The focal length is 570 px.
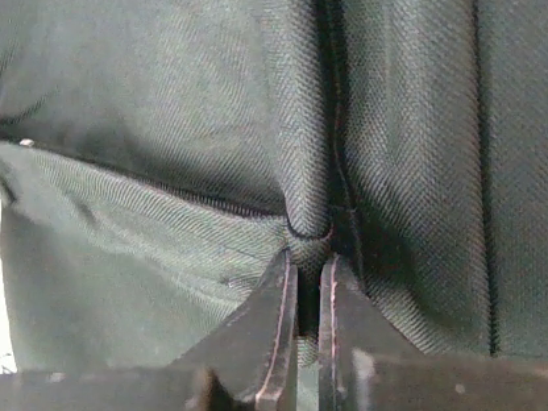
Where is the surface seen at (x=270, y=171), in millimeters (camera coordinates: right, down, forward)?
(-1, -9, 148)

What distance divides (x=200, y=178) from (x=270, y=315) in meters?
0.08

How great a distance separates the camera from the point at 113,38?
0.626 ft

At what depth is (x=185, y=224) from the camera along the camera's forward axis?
0.568 ft

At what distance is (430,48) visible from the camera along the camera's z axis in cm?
10.5

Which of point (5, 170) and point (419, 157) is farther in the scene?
point (5, 170)

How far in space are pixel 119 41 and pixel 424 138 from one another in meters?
0.12

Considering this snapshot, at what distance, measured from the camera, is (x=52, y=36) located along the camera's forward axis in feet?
0.73

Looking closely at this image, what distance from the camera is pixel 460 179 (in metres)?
0.11

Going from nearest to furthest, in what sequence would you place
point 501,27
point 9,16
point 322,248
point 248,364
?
point 248,364 → point 501,27 → point 322,248 → point 9,16

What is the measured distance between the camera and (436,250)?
0.12 meters

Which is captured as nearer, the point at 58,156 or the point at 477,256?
the point at 477,256

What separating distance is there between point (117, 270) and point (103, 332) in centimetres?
4.4

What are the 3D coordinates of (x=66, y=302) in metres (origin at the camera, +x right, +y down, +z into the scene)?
(-0.096, 0.045, 0.269)

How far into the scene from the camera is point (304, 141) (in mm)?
121

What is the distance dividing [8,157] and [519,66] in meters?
0.22

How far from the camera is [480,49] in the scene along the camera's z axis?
0.11 m

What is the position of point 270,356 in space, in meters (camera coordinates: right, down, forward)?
(0.000, 0.022, 0.081)

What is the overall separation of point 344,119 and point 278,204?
3.4 centimetres

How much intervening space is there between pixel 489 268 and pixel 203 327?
4.62 inches

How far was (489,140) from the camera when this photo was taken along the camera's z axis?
0.365ft

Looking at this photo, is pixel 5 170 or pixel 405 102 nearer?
pixel 405 102

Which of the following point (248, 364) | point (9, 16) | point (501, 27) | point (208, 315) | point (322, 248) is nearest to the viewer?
point (248, 364)
